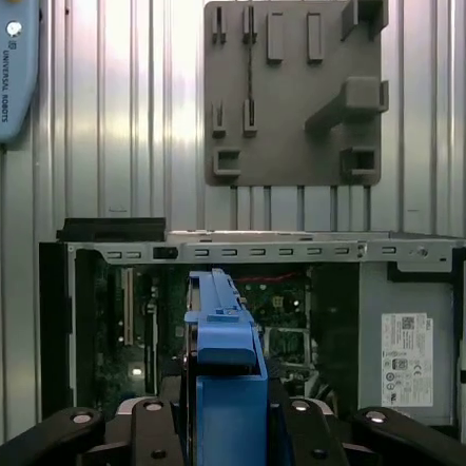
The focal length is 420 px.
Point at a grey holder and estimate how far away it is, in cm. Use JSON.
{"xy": [296, 96], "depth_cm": 49.0}
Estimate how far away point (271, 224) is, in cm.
50.0
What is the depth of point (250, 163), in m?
0.494
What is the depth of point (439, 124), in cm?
49.6
